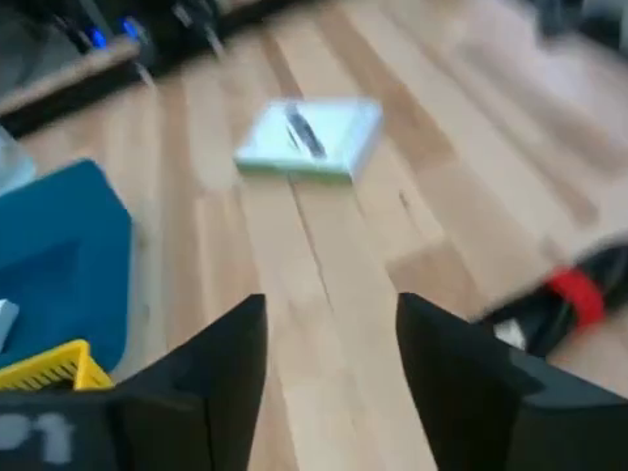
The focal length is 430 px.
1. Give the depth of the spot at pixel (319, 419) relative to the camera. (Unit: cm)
24.0
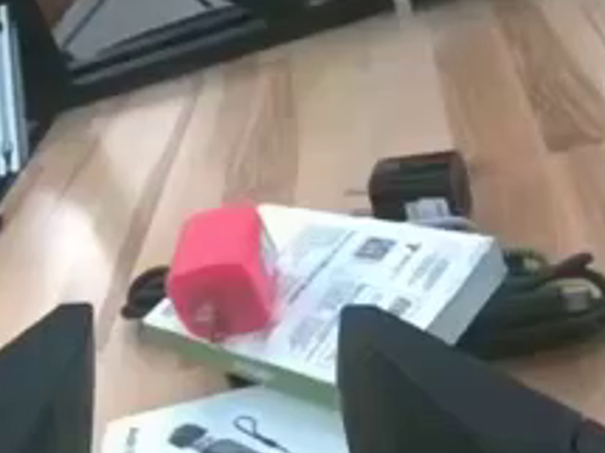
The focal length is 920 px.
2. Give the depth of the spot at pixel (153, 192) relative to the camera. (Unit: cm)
58.3
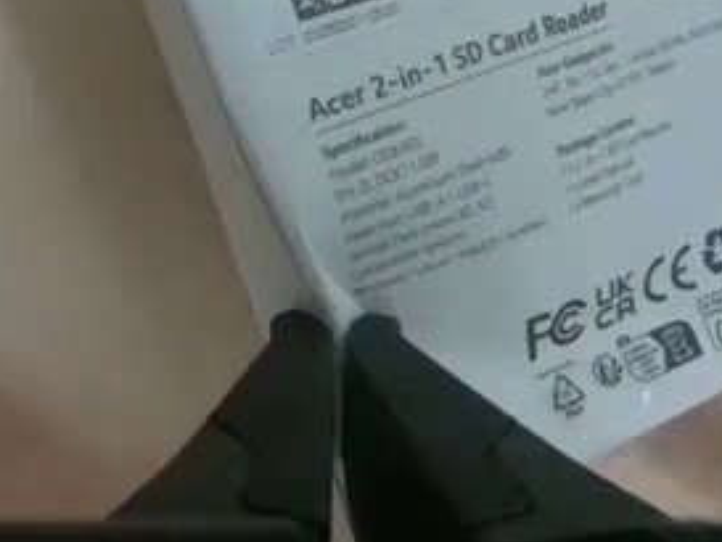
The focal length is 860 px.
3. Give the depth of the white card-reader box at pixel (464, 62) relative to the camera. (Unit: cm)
11.1
